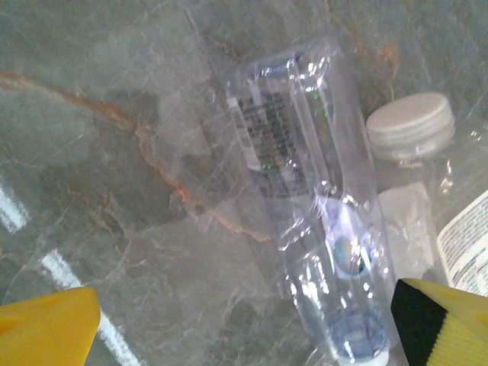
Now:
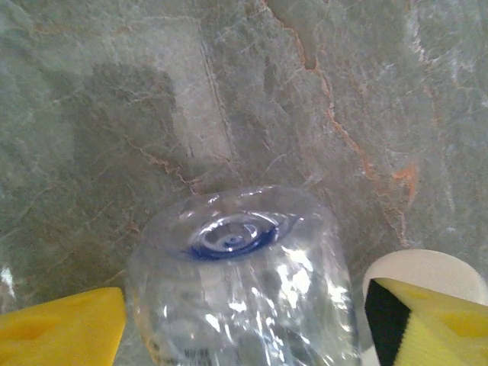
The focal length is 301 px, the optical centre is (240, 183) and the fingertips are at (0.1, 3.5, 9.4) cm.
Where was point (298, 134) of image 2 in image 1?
[306, 22]
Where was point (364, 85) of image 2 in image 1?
out of view
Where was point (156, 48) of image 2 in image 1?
out of view
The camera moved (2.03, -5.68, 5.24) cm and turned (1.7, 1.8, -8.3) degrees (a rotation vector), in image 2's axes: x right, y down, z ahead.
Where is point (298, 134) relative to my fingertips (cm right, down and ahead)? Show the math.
Match in image 1: (306, 22)
Lens distortion: small
With the camera's turn undone = (306, 22) rotated by (-1.7, -1.8, 8.3) degrees = (317, 45)
Shift in y = 45 - 134 = -89 px
Pixels from centre = 45 - 183 = -138 px
Depth = (focal length * move down - pixels from centre * move ahead) / shift = (301 * (-5.68) - (-138) * 5.24) / (-89) = (-1709.68 - (-723.12)) / (-89) = -986.56 / (-89) = 11.1 cm
Right of the camera = (x - centre x) * depth / focal length = (298 - 240) * 11.1 / 301 = 2.1 cm
Down from the camera = (y - centre y) * depth / focal length = (134 - 183) * 11.1 / 301 = -1.8 cm
Offset = (right, down, depth) - fingertips = (2.1, -1.8, 11.1) - (0.1, 3.5, 9.4) = (2.0, -5.3, 1.7) cm
Between the fingers? no
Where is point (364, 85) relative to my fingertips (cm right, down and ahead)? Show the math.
Match in image 1: out of view, so can't triangulate
Estimated depth ≈ 11.3 cm
Right of the camera = (x - centre x) * depth / focal length = (364 - 240) * 11.3 / 301 = 4.7 cm
Down from the camera = (y - centre y) * depth / focal length = (85 - 183) * 11.3 / 301 = -3.7 cm
Offset = (right, down, depth) - fingertips = (4.7, -3.7, 11.3) - (0.1, 3.5, 9.4) = (4.6, -7.2, 1.9) cm
Between the fingers? no
